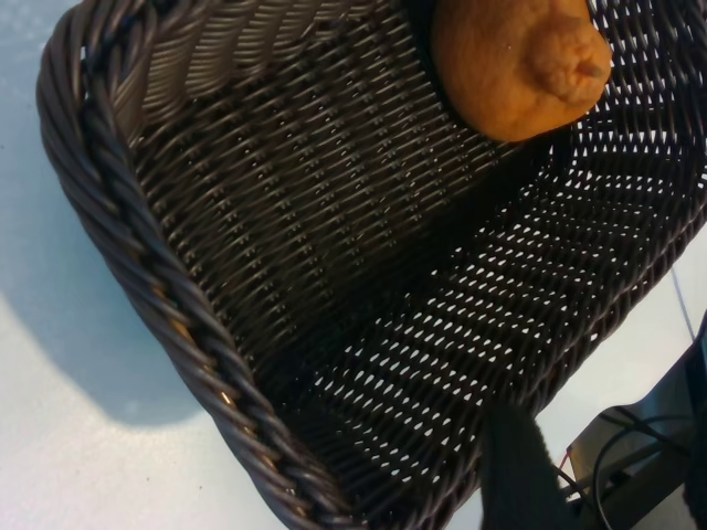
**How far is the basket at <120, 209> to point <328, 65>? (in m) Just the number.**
0.122

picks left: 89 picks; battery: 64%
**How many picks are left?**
There are 89 picks left.

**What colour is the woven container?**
It is dark brown, close to black.

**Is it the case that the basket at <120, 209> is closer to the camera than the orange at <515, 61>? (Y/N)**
Y

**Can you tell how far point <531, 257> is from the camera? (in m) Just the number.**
0.271

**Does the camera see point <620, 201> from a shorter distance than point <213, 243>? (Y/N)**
N

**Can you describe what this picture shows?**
A dark woven basket sits on a pale surface with a single bumpy orange fruit inside it, and part of a dark gripper and some cables show at the lower right.

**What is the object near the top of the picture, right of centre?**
It is a round citrus-like fruit with a knobbly end.

